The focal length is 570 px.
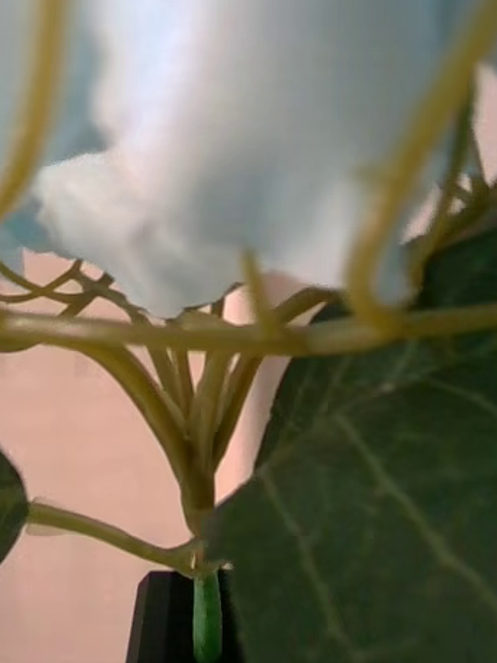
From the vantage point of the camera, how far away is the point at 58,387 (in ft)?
1.291

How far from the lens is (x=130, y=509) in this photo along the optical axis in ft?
1.311

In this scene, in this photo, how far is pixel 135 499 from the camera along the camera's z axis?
39.9cm

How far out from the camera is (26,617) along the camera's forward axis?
0.407 m

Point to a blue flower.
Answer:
[257, 59]

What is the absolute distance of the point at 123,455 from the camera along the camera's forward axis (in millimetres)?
397

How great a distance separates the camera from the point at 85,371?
1.282 ft

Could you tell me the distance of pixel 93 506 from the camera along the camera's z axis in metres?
0.400

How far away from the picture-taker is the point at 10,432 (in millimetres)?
397
